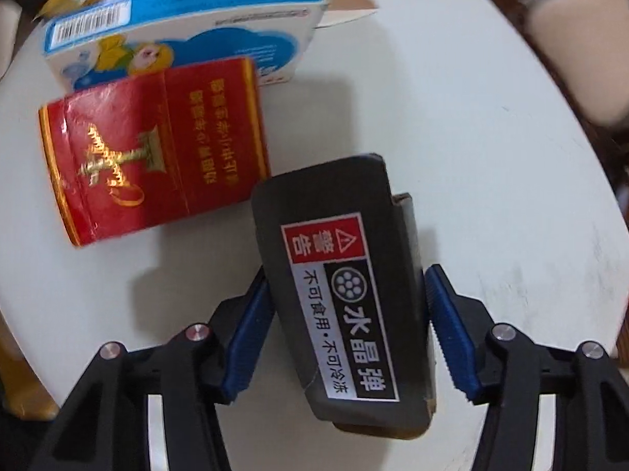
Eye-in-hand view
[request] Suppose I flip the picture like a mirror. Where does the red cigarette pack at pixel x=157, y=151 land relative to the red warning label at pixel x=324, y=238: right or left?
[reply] right
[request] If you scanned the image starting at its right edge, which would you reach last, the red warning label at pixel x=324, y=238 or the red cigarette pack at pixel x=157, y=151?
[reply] the red cigarette pack
